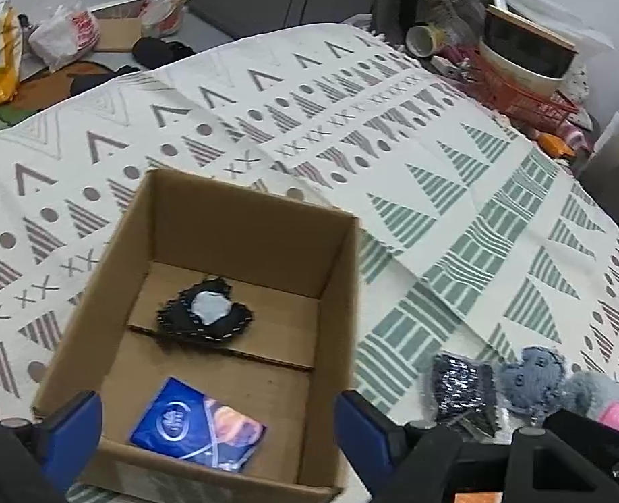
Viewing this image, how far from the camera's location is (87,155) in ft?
1.46

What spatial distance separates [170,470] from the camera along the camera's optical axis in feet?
0.69

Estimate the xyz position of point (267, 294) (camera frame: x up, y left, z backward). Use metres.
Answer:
(-0.034, 0.033, -0.397)

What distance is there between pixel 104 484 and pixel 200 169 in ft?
1.02

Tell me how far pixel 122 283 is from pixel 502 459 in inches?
11.25

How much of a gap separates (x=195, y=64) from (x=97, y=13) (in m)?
1.03

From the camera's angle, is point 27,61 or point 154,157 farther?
point 27,61

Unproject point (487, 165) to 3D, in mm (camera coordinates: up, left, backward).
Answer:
(112, -235, -625)

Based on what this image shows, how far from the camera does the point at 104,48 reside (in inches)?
52.28

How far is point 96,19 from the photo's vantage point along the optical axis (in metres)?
1.32

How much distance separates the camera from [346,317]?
0.30 metres

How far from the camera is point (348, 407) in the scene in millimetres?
134

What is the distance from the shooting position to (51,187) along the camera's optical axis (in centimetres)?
40.8

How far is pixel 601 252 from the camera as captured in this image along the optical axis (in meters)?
0.58

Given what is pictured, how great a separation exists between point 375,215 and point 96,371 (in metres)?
0.32

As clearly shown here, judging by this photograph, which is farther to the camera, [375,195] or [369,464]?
[375,195]

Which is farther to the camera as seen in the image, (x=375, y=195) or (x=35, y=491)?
(x=375, y=195)
